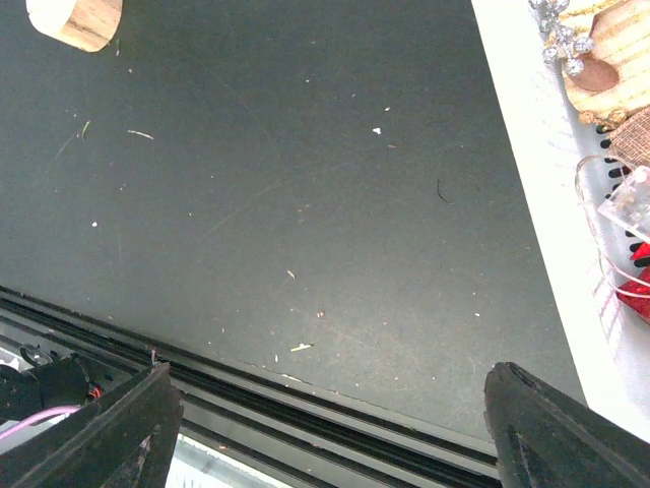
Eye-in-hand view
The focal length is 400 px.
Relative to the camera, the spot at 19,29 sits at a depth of 536mm.
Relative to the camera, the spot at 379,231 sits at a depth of 319mm.
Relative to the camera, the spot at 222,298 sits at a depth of 396mm.
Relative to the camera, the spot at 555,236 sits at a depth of 176mm.
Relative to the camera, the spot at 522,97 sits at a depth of 181mm.
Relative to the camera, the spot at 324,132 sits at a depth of 337mm.
